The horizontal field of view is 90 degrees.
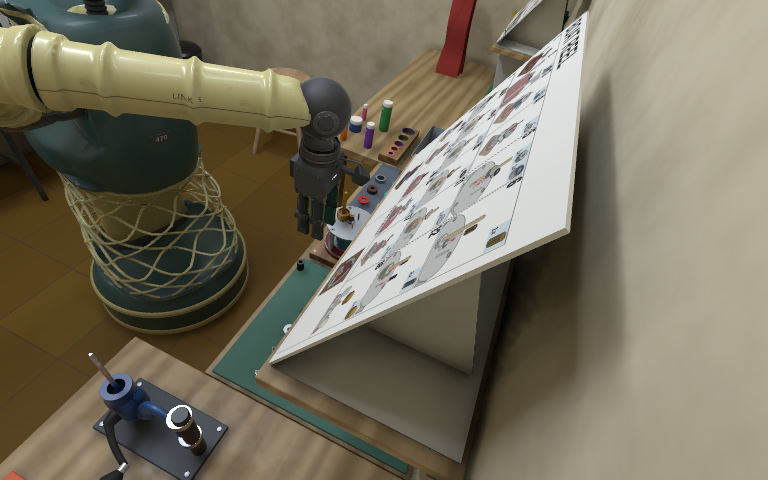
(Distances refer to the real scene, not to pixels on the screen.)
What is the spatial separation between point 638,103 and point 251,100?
0.426 m

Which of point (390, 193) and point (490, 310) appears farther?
point (390, 193)

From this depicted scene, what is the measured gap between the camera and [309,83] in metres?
0.531

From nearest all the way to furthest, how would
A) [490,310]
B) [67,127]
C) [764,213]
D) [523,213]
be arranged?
1. [764,213]
2. [523,213]
3. [490,310]
4. [67,127]

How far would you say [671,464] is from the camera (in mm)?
120

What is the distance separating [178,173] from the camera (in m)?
1.151

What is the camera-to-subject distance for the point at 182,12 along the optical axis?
2.493 meters

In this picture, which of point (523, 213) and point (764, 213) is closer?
point (764, 213)

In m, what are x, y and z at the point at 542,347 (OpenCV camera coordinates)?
(0.115, 0.078, 0.278)

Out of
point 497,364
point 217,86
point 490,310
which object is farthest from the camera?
point 217,86

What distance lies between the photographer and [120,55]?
0.447 metres

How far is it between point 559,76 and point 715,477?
0.300m

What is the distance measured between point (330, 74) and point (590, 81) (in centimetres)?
207.8

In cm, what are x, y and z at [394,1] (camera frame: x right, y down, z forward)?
(5.4, -122.2, 195.8)

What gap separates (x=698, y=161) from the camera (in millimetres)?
178

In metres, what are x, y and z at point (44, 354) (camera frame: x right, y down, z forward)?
(-1.210, 0.408, 1.363)

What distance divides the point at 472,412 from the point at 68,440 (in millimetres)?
617

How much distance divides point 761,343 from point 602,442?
78 mm

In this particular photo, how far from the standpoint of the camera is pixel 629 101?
321 mm

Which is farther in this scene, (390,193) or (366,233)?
(390,193)

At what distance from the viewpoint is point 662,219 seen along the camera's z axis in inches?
7.39

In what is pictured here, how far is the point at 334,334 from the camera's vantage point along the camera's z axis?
0.274 m

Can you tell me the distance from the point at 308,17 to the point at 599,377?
2.467 meters
